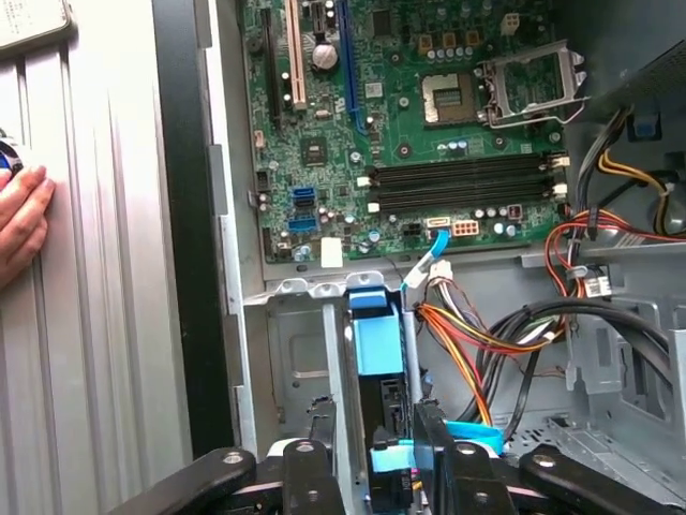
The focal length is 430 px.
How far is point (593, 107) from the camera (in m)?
0.31
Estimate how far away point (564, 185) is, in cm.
31.3
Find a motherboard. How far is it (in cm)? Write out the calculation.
Location: (408, 120)
Opposite edges: (253, 133), (563, 133)
Size in pixels = 563 - 253 = 310 px
Real size ≈ 24.7 cm
Depth = focal length * real size / size in pixels = 430 * 24.7 / 310 = 34.3 cm
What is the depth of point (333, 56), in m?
0.34
